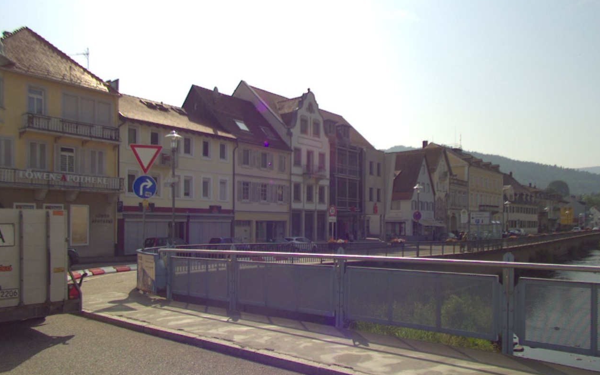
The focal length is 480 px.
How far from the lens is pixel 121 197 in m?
31.4

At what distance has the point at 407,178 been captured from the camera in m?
71.5

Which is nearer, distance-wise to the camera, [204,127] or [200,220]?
[200,220]

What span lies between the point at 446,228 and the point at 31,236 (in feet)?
261

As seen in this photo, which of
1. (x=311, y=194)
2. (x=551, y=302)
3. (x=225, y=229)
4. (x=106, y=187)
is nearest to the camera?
(x=551, y=302)

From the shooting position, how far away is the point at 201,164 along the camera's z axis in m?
37.3

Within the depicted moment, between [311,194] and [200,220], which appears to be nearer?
[200,220]

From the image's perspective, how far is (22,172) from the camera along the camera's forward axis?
25.0m

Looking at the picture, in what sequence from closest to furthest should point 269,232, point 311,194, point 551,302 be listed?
point 551,302, point 269,232, point 311,194

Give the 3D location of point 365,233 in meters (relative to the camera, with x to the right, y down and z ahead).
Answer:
(7.98, 5.50, 58.52)

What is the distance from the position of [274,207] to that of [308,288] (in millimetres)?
37468

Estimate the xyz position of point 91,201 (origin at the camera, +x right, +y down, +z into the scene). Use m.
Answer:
(-13.33, 0.87, 29.68)

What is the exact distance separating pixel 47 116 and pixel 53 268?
81.6ft

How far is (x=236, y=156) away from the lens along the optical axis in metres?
40.7

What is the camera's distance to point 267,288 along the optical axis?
7.62 meters

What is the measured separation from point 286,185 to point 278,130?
5.61 meters

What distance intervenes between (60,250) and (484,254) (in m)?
38.3

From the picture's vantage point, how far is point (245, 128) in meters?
43.8

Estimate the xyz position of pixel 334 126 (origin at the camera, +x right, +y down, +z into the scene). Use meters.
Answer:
(3.94, -6.84, 55.89)

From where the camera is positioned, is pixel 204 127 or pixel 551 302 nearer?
pixel 551 302

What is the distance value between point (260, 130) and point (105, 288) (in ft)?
116

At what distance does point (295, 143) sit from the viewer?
47.5 metres

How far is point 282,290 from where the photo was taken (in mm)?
7387
